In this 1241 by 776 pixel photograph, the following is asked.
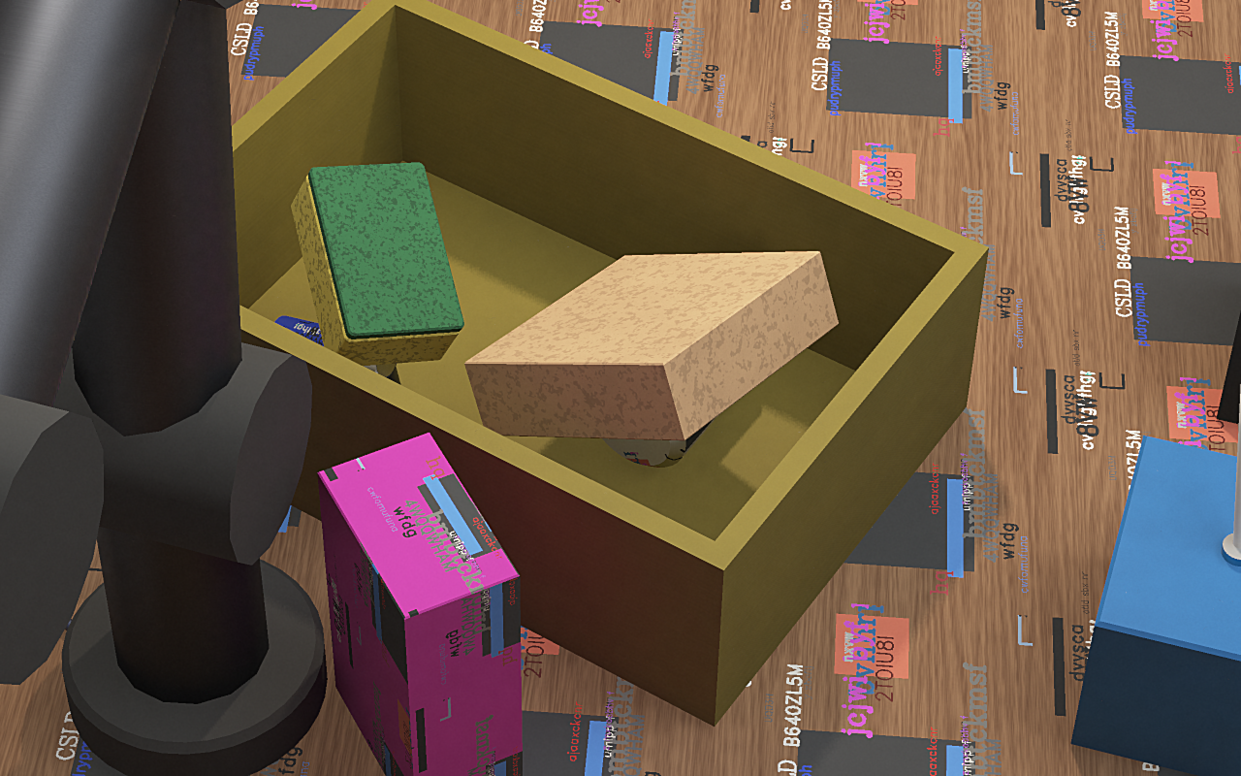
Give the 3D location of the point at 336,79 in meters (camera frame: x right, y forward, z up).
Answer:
(-0.156, 1.690, 0.169)

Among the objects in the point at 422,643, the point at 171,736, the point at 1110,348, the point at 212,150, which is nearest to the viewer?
the point at 212,150

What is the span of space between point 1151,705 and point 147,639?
47.9cm

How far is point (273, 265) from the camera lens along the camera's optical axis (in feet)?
5.631

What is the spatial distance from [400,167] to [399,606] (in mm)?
334

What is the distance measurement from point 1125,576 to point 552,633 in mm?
290

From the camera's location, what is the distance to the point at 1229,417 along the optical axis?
5.454 ft

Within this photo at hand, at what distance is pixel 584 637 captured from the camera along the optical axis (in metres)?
1.538

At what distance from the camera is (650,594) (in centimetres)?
148.1

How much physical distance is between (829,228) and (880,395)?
0.427 feet

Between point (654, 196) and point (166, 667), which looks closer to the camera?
point (166, 667)

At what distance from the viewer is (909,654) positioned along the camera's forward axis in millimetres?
1555

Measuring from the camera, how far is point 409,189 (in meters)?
1.615

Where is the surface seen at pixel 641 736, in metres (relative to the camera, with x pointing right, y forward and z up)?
(0.010, 1.517, -0.172)

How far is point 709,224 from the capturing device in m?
1.678

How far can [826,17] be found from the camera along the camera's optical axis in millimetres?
1896

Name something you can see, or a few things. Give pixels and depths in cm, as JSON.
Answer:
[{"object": "sponge", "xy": [377, 263], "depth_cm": 158.8}]

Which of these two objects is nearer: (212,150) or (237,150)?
(212,150)
